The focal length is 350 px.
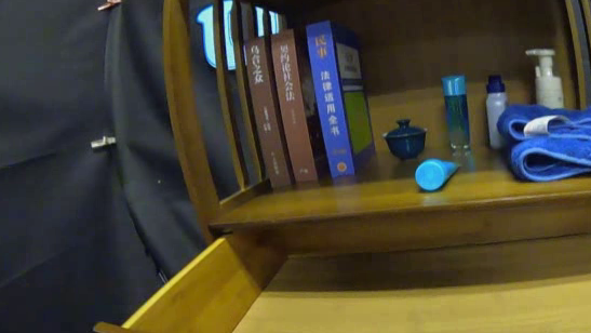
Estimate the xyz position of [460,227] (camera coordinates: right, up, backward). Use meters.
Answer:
(0.223, -0.094, -0.436)

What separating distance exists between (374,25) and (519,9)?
288mm

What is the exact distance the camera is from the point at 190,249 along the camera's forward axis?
55.28 inches

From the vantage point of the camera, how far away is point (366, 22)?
2.202ft

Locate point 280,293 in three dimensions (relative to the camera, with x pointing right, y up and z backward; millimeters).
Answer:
(-29, -190, -451)

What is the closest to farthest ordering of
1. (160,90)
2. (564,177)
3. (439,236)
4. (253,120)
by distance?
(564,177)
(439,236)
(253,120)
(160,90)

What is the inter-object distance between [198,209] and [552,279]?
43.9cm

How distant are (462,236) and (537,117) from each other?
0.21 metres

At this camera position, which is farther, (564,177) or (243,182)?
(243,182)

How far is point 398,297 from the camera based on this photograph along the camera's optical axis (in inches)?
14.45

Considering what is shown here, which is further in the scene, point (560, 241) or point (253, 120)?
point (253, 120)

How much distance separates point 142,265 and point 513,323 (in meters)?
1.43

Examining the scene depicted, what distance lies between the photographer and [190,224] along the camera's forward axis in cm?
137.8

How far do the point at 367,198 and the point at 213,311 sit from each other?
238 mm

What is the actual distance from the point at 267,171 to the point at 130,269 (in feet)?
3.42

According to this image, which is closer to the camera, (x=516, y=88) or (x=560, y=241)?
(x=560, y=241)

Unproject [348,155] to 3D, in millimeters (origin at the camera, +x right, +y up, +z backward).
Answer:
(84, 21, -566)

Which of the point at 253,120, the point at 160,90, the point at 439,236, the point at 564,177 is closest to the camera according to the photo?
the point at 564,177

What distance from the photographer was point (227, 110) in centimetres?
53.7

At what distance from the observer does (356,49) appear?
0.66 m

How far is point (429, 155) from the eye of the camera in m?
0.57

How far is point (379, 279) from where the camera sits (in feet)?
1.38

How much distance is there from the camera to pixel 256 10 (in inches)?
24.41
